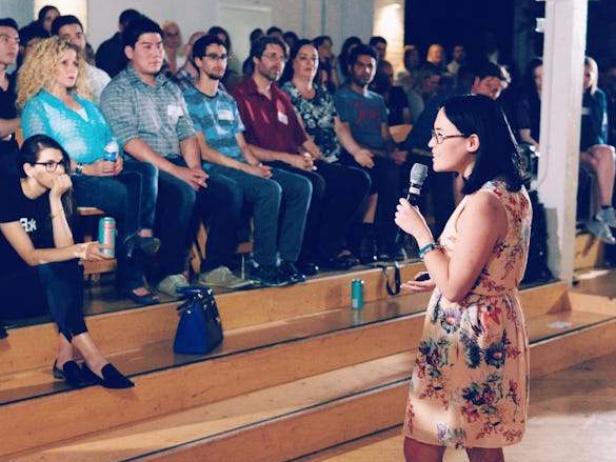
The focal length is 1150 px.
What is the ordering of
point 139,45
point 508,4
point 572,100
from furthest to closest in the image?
point 508,4 > point 572,100 > point 139,45

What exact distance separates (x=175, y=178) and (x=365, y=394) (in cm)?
124

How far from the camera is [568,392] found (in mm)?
5311

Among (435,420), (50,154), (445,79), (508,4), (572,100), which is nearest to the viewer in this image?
(435,420)

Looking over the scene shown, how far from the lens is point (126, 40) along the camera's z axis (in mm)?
5063

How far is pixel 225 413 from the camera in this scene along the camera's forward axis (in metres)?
4.13

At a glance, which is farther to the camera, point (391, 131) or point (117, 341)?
point (391, 131)

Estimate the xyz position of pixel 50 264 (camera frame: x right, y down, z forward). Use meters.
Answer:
(-0.88, 0.11, 3.92)

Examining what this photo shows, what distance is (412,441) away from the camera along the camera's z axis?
109 inches

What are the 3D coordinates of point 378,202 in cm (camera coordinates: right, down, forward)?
(38, -15, 623)

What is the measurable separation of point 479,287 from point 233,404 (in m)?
1.74

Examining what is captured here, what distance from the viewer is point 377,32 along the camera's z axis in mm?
11226

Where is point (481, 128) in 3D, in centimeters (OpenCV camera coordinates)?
(41, -24, 273)

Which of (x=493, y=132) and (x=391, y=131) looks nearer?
(x=493, y=132)

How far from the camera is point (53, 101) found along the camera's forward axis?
4.59m

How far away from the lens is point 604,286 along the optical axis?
6.75 metres

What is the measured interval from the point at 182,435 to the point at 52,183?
0.99m

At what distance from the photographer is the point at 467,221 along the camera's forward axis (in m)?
2.66

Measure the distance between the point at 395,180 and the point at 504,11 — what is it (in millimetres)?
7763

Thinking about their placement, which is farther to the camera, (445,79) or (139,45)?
(445,79)

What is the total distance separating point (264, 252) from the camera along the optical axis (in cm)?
520

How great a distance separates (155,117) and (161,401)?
1498mm

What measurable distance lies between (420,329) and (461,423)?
270cm
